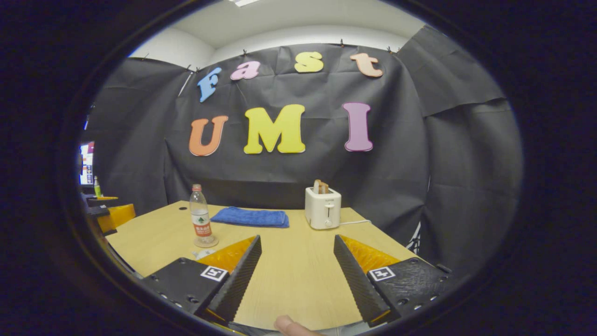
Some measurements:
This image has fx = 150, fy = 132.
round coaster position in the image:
no round coaster in view
bottle position in the image:
(x=199, y=215)
